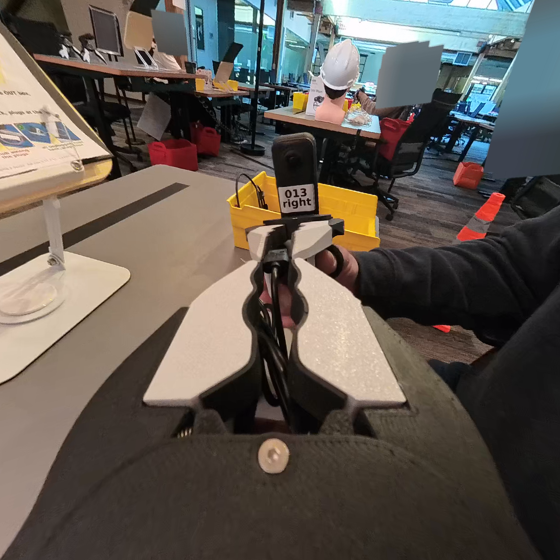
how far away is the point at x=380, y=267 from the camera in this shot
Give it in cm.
That's 32.7 cm.

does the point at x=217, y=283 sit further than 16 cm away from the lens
no

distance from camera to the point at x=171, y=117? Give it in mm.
Looks like 2958 mm.

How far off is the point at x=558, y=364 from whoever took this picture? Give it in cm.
That's 21.4 cm.

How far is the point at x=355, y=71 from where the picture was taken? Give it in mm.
1405 mm or so.

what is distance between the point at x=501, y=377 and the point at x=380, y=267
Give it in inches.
It comes to 6.4 in.

